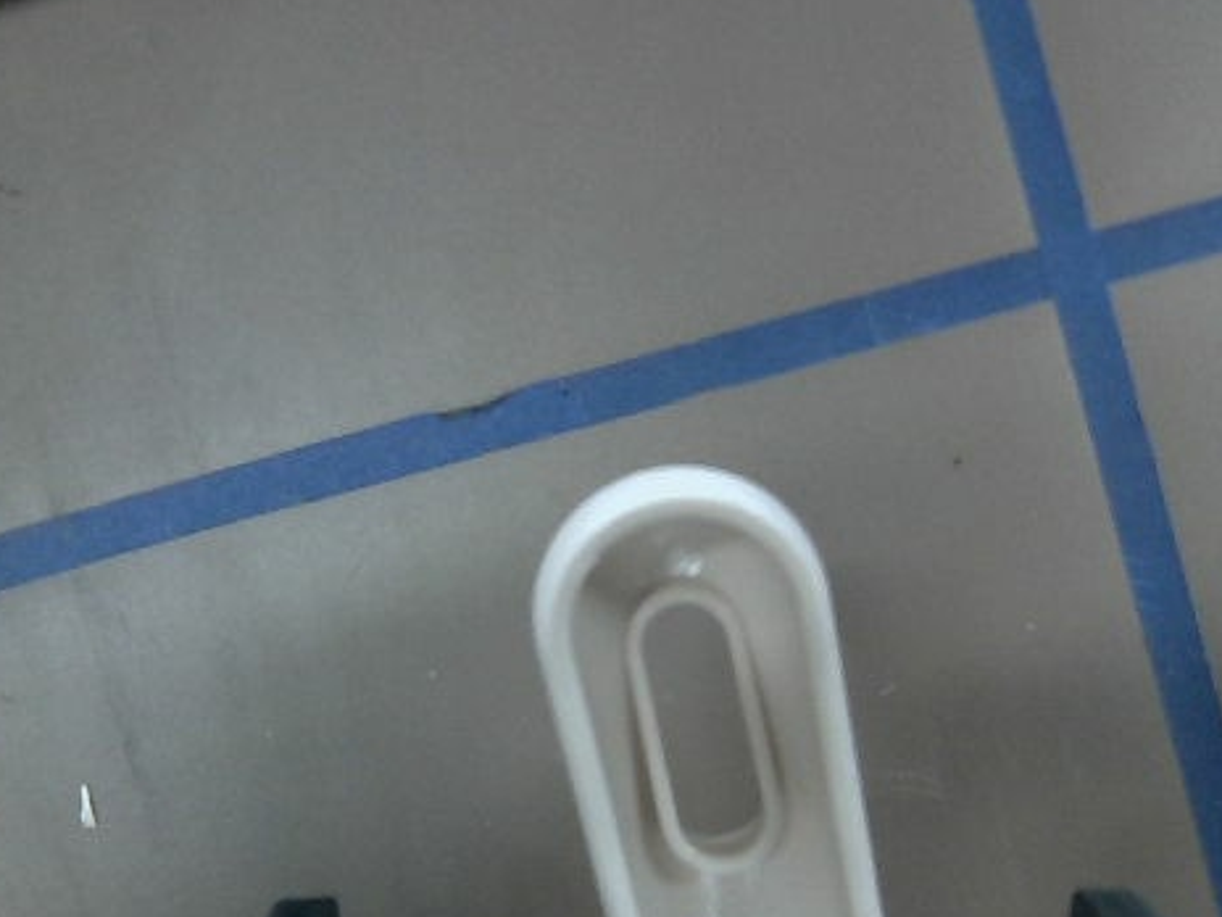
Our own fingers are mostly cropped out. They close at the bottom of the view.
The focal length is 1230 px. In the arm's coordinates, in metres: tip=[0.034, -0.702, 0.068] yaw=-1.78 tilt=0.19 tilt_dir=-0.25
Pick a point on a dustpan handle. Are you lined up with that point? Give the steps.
Dustpan handle: pixel (715, 773)
Spot straight below the gripper: (685, 814)
Error right in the picture ≈ 0.006 m
Error up in the picture ≈ 0.007 m
Picture right, in the arm's axes = (cos(yaw), sin(yaw)) = (cos(-1.78), sin(-1.78)) = (-0.208, -0.978)
Picture up, in the arm's axes = (-sin(yaw), cos(yaw)) = (0.978, -0.208)
Move = error right × picture right + error up × picture up = 0.006 × (-0.208, -0.978) + 0.007 × (0.978, -0.208) = (0.006, -0.007) m
Goal = tip + move = (0.034, -0.702) + (0.006, -0.007) = (0.040, -0.709) m
Distance to move = √(0.006² + (-0.007)²) = 0.009 m
Lined up (within 0.02 m)? 0.009 < 0.02, so yes
